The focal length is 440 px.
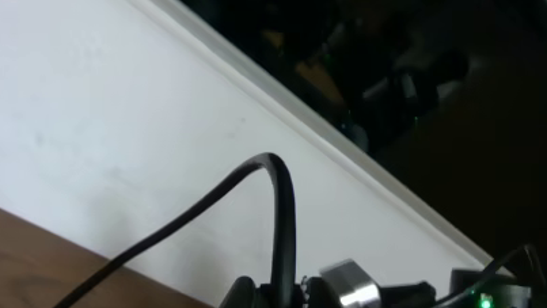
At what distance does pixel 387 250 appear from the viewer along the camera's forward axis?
2.506ft

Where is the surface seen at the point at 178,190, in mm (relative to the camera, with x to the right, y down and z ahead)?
(-136, 52, 635)

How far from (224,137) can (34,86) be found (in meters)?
0.238

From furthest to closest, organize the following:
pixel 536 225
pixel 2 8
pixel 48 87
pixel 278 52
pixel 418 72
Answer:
pixel 536 225 → pixel 418 72 → pixel 278 52 → pixel 48 87 → pixel 2 8

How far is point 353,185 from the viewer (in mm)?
673

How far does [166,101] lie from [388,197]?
37.3cm

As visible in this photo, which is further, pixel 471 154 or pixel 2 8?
pixel 471 154

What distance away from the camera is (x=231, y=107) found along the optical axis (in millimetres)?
576

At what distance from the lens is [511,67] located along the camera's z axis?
801 millimetres

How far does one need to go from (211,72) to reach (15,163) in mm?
284

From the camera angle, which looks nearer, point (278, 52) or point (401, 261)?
point (278, 52)

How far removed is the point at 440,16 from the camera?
740 mm

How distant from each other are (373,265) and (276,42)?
41.9cm

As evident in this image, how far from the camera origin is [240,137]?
60.2cm

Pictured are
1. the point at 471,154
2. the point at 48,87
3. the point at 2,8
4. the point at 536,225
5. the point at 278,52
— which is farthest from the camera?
the point at 536,225

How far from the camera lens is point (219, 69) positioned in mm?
547

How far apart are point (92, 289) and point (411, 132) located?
23.87 inches

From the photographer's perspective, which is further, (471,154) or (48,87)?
(471,154)

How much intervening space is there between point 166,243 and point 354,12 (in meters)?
0.472

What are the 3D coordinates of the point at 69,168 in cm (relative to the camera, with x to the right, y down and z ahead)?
(-27.2, 2.0, 59.2)

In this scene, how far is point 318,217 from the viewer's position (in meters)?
0.700

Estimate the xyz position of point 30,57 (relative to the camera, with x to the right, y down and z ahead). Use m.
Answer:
(-0.280, -0.111, 0.508)

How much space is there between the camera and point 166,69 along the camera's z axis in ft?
1.763
